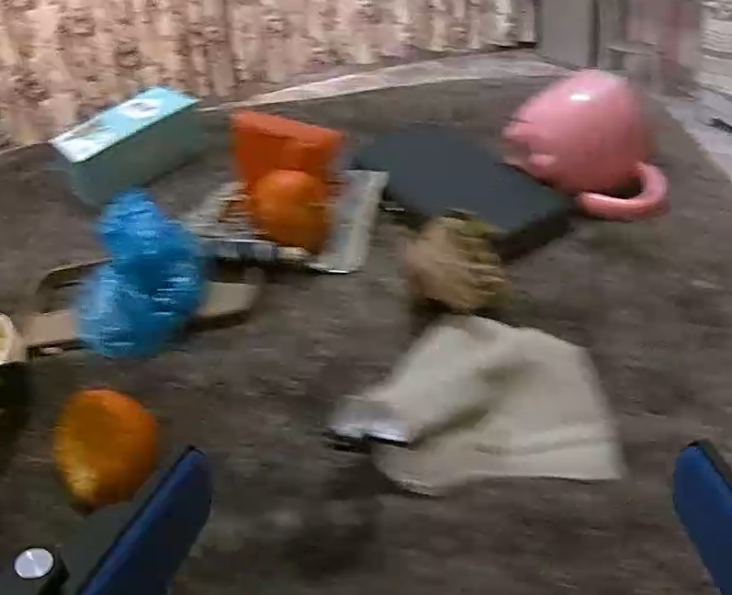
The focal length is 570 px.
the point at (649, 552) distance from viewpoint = 0.149 m
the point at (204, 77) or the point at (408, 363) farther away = the point at (204, 77)
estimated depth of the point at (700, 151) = 0.379 m
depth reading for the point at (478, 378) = 0.193 m
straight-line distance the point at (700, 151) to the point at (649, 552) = 0.349 m
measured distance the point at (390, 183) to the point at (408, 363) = 0.156 m
